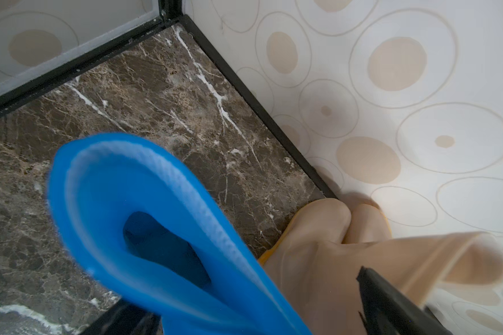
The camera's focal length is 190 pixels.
Prompt: fingers to the beige boot how far
1: 4.8 inches 2: 27.0 inches 3: 15.2 inches 4: 8.5 inches
Response: 1

